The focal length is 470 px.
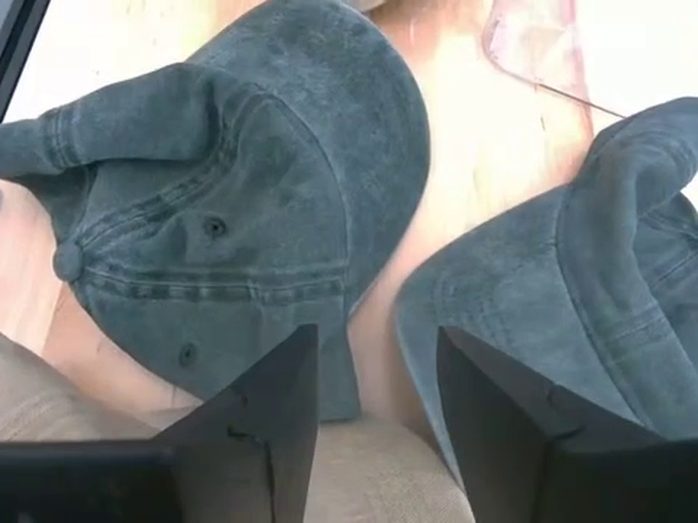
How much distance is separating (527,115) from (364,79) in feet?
0.402

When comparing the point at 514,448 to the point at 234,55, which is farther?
the point at 234,55

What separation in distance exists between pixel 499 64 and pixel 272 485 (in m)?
0.305

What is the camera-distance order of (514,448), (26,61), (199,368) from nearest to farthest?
(514,448), (199,368), (26,61)

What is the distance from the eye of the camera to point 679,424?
0.184 metres

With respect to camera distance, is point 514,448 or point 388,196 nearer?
point 514,448

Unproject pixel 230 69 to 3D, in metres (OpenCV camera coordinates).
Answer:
(-0.053, -0.086, 0.209)

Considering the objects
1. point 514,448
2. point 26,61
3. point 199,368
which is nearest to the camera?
point 514,448

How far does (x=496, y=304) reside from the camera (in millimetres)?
210

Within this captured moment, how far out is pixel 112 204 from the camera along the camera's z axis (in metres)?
0.203

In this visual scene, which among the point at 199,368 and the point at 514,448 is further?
the point at 199,368

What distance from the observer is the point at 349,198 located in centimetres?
21.2

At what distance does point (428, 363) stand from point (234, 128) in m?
0.132

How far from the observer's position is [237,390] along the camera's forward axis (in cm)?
7.0

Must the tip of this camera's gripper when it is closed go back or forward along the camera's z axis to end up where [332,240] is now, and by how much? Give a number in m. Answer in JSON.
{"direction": "forward", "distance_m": 0.096}

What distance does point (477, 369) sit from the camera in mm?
82

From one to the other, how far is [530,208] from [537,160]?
0.064m

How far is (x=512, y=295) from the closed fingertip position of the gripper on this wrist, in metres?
0.120

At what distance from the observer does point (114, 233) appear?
200 millimetres

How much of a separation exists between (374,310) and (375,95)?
10.4 centimetres

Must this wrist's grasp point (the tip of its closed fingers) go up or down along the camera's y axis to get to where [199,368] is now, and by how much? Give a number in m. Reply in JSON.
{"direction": "down", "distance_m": 0.026}

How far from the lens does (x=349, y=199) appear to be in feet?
0.695

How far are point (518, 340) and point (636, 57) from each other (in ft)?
0.770

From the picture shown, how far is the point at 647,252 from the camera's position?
23.8cm

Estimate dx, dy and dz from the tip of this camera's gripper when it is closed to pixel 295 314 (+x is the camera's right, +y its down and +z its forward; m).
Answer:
(-0.032, 0.003, 0.091)

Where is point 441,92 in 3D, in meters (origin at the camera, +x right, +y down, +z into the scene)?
(0.056, -0.104, 0.289)

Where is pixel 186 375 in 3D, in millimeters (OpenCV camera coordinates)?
(-69, 49, 199)
